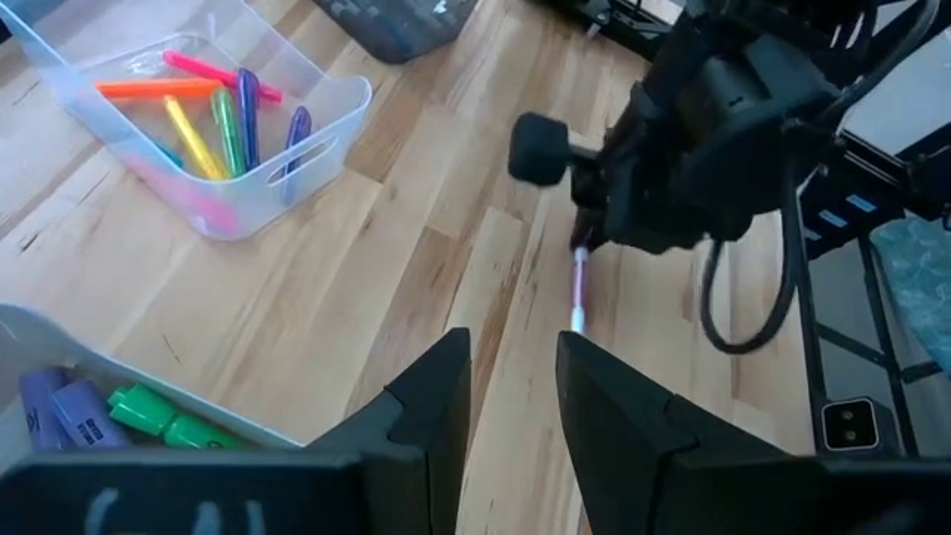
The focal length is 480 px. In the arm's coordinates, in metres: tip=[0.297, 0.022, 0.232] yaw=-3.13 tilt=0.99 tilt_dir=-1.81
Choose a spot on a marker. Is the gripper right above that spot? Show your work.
Marker: pixel (210, 165)
Where the gripper would land: (362, 503)
Offset right in the image ≈ -0.139 m
Offset up in the image ≈ 0.202 m
Image right, in the arm's axes = (cos(yaw), sin(yaw)) = (cos(-3.13), sin(-3.13)) = (-1.000, -0.012)
Image up, in the arm's axes = (-sin(yaw), cos(yaw)) = (0.012, -1.000)
Move = offset right × image right + offset up × image up = -0.139 × (-1.000, -0.012) + 0.202 × (0.012, -1.000) = (0.141, -0.200) m
Goal = tip + move = (0.297, 0.022) + (0.141, -0.200) = (0.438, -0.178) m
Length of the move = √(0.141² + (-0.200)²) = 0.245 m
Lined up (within 0.02 m)? 0.245 ≥ 0.02, so no
